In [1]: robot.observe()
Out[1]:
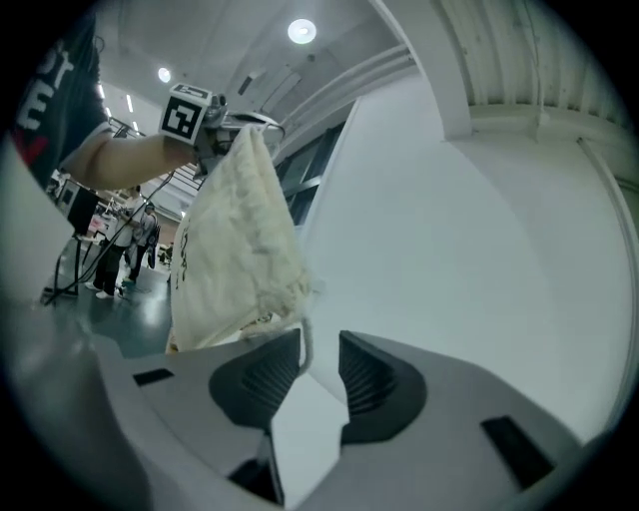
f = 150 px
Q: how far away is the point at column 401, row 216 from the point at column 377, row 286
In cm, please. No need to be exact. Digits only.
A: 43
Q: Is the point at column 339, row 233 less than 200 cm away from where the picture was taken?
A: Yes
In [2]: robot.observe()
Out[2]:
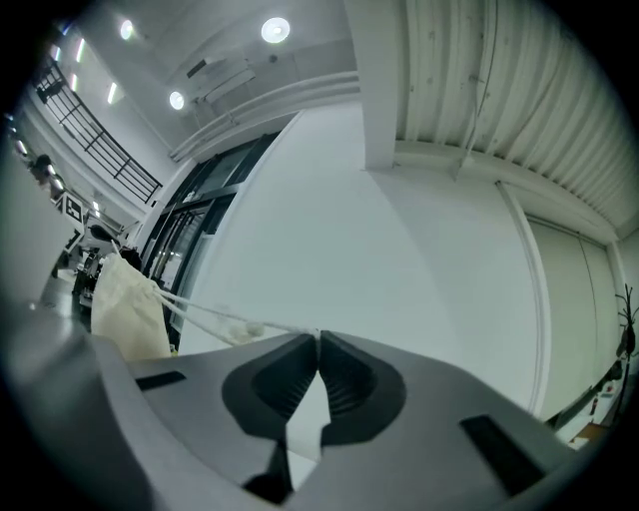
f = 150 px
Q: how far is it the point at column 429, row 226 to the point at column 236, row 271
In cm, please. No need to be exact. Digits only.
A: 122
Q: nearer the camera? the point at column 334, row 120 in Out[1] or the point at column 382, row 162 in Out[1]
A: point at column 382, row 162 in Out[1]
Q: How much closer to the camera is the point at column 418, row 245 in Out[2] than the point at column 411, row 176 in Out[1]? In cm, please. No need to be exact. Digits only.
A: 12
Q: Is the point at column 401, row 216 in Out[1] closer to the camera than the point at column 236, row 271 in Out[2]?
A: Yes
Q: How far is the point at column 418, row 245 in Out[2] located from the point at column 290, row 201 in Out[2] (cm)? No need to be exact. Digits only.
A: 88
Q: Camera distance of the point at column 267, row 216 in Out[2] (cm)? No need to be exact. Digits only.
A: 104
